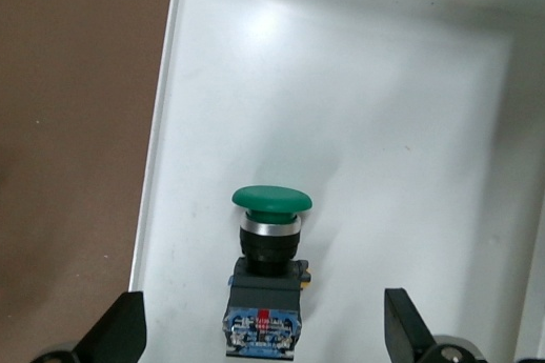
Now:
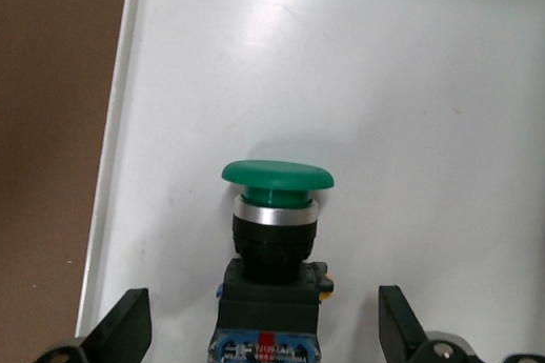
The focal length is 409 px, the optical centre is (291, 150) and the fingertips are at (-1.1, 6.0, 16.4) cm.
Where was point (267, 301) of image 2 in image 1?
[264, 288]
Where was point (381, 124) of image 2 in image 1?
[350, 157]
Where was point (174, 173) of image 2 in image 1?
[196, 194]
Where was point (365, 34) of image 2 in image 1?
[339, 90]
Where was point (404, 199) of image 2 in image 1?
[366, 212]
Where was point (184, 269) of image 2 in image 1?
[204, 264]
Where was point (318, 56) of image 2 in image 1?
[303, 107]
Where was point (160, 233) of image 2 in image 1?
[186, 237]
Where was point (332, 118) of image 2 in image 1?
[314, 152]
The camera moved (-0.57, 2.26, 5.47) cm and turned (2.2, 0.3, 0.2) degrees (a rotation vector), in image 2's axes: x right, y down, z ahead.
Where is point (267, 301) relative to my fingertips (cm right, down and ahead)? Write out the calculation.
In image 1: (264, 288)
Lens distortion: small
With the camera's turn undone = (264, 288) rotated by (-2.2, -0.3, -0.2) degrees = (262, 306)
Disparity in x = 262 - 267 = -5 px, too small to triangulate
Estimated depth ≈ 12.9 cm
Right of the camera = (x - centre x) · depth / focal length = (267 - 291) · 12.9 / 409 = -0.8 cm
Down from the camera = (y - centre y) · depth / focal length = (301 - 150) · 12.9 / 409 = 4.8 cm
From the fingertips = (right, down, depth) - fingertips = (-0.8, 4.8, 12.9) - (-1.1, 6.0, 16.4) = (0.3, -1.2, -3.5) cm
Is that point where the fingertips would close? maybe
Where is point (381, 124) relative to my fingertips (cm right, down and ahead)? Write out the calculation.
In image 1: (350, 157)
Lens distortion: small
With the camera's turn undone = (350, 157) rotated by (-2.2, -0.3, -0.2) degrees = (348, 173)
Disparity in y = 173 - 124 = 49 px
Pixels from centre = 173 - 150 = 23 px
Depth = (focal length · move down - pixels from centre · move ahead) / disparity = (409 · 2.26 - 23 · 5.47) / 49 = (924.34 - 125.81) / 49 = 798.53 / 49 = 16.3 cm
Right of the camera = (x - centre x) · depth / focal length = (381 - 291) · 16.3 / 409 = 3.6 cm
Down from the camera = (y - centre y) · depth / focal length = (124 - 150) · 16.3 / 409 = -1.0 cm
From the fingertips = (right, down, depth) - fingertips = (3.6, -1.0, 16.3) - (-1.1, 6.0, 16.4) = (4.7, -7.0, -0.1) cm
Is that point where the fingertips would close? no
